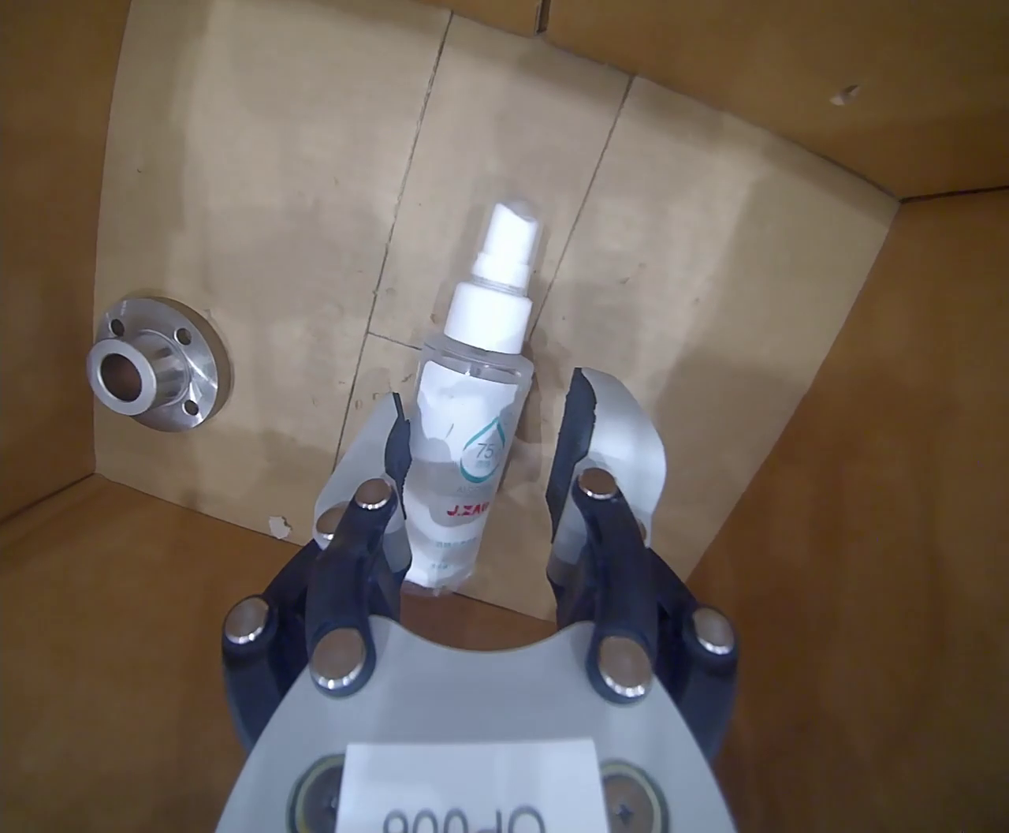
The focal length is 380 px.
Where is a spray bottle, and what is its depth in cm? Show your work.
Location: (465, 443)
Edges: (440, 593), (503, 204)
Span in pixels = √((503 − 440)² + (593 − 204)²) = 394 px
Physical span ≈ 13.6 cm
Depth = focal length × physical span / span in pixels = 380 × 13.6 / 394 = 13.1 cm
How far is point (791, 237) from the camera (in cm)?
13.1
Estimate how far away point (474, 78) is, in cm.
12.1
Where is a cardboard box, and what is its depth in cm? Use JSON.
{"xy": [710, 237], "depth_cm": 13.3}
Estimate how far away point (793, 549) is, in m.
0.132
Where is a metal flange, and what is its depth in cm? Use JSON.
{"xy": [150, 373], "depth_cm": 13.6}
